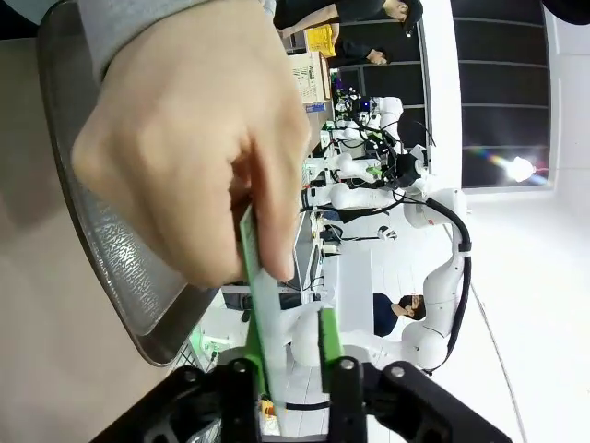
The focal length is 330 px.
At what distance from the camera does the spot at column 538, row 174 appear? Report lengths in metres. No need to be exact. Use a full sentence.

The distance from the camera to the spot at column 538, row 174 is 4.8 m.

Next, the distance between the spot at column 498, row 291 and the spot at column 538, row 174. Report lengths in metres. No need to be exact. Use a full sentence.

The segment joining the spot at column 498, row 291 and the spot at column 538, row 174 has a length of 3.0 m.

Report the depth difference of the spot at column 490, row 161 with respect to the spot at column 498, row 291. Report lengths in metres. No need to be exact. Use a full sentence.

The depth of the spot at column 490, row 161 exceeds that of the spot at column 498, row 291 by 1.7 m.

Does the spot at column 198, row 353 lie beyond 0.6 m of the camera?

yes

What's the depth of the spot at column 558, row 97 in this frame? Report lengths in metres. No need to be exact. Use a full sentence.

The spot at column 558, row 97 is at a depth of 4.0 m.

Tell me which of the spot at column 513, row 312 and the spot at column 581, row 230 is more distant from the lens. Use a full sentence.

Of the spot at column 513, row 312 and the spot at column 581, row 230, the one farther from the camera is the spot at column 581, row 230.

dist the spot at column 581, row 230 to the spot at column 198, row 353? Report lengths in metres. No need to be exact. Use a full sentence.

From the spot at column 581, row 230 to the spot at column 198, row 353 it is 5.4 m.

